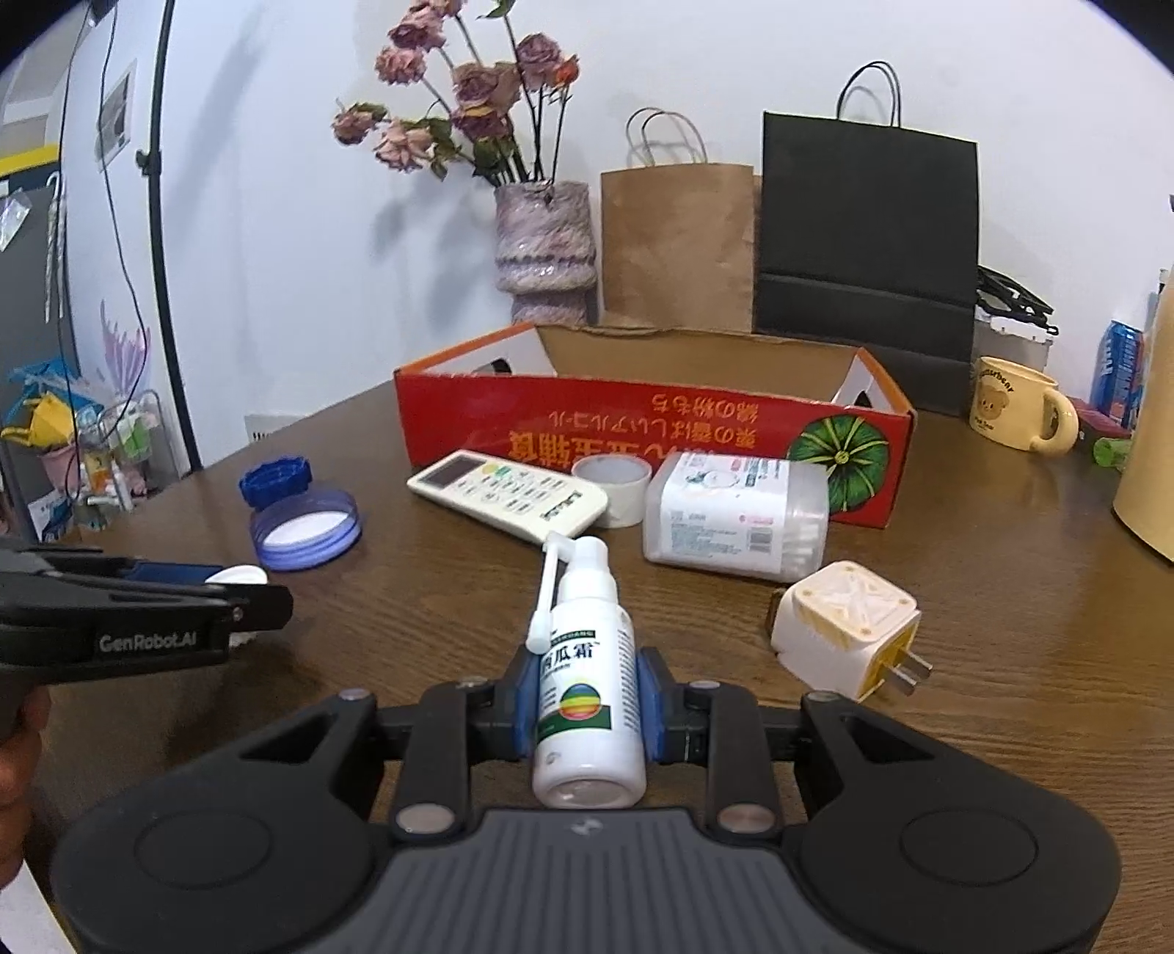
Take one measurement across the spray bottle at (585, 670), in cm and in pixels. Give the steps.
Actual span: about 2.3 cm
Edges: (539, 672), (635, 668)
Apparent span = sqrt((635 - 539)^2 + (672 - 668)^2) = 96 px
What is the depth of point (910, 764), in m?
0.061
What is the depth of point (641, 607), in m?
0.233
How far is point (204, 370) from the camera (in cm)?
117.5
